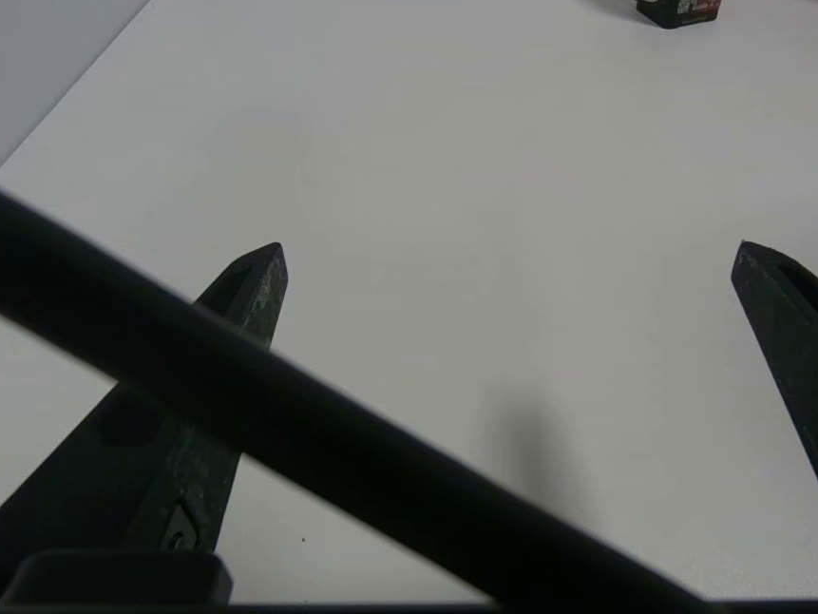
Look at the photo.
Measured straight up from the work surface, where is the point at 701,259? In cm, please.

Its height is 0.0 cm.

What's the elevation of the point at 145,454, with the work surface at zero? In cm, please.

Its height is 10.7 cm.

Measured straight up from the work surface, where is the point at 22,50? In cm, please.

Its height is 3.4 cm.

